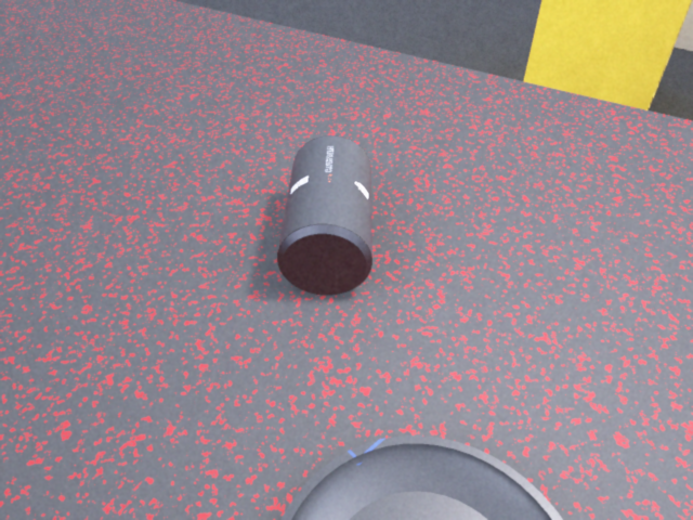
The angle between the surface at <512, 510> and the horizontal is 28 degrees.
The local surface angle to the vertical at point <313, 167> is 69 degrees.
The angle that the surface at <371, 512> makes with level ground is 0 degrees.
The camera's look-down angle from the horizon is 42 degrees.
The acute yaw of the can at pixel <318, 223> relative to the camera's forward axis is 1 degree.
